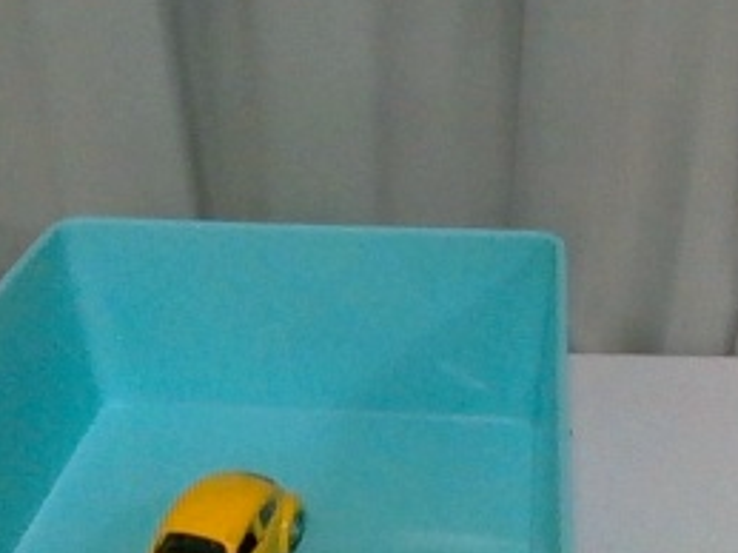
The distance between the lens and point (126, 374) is 55.1 cm.
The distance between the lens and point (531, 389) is 52.1 cm.
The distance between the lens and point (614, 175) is 52.3 cm.
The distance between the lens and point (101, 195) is 55.1 cm.
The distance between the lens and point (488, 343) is 50.8 cm.
